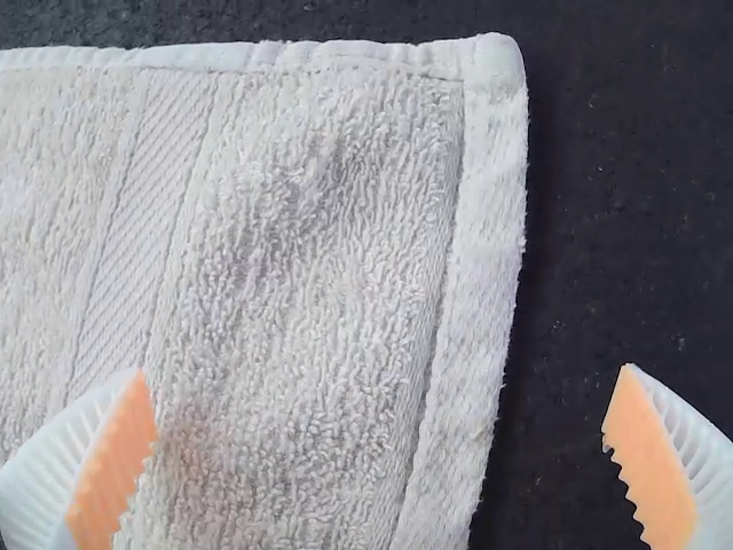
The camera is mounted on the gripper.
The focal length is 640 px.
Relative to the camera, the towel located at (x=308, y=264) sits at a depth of 5.0 inches.
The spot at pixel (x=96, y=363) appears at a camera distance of 4.9 inches.
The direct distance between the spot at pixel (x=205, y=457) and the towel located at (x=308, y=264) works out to 1.8 inches.
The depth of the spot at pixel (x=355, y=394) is 4.7 inches.
